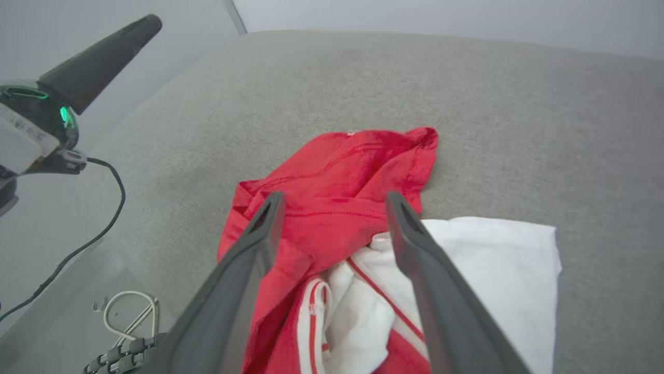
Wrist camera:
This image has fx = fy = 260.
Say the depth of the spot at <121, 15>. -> ~23.2 inches.
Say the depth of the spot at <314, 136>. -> ~11.5 inches.
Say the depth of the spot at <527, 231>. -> ~6.7 inches.
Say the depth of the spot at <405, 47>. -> ~14.9 inches.
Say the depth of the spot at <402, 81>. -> ~12.5 inches.
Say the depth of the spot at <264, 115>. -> ~13.5 inches.
